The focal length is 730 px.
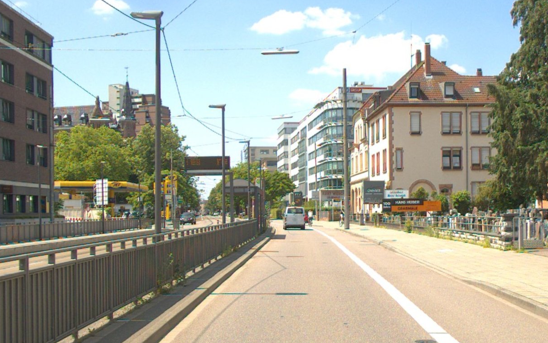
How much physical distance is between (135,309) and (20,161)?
55.6 metres

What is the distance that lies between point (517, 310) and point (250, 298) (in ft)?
14.6

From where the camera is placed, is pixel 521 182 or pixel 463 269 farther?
pixel 521 182

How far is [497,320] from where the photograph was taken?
32.9ft

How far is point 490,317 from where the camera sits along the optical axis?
1027 cm

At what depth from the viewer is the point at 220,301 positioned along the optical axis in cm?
1210

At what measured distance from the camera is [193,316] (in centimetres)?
1042

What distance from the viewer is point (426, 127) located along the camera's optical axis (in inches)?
2829

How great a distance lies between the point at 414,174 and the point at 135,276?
63006 millimetres

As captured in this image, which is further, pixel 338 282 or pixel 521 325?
pixel 338 282

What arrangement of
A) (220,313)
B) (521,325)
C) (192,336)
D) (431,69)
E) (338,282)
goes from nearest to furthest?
(192,336)
(521,325)
(220,313)
(338,282)
(431,69)

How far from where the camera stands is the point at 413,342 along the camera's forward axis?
8.24 m

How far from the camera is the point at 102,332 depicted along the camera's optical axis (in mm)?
8139

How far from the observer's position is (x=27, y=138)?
6404 centimetres

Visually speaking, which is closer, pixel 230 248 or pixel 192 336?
pixel 192 336

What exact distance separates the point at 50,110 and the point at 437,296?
52.6 meters

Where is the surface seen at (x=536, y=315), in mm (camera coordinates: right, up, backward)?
(3934, -2046, -10638)

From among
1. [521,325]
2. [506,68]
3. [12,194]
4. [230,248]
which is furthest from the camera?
[12,194]

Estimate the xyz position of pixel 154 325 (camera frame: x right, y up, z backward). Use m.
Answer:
(-1.40, -1.73, -8.69)

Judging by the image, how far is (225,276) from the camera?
16050 mm

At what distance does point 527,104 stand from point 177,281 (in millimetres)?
24699

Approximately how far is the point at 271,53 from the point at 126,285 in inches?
960

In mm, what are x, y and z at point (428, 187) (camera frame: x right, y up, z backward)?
(15264, -1455, -71529)
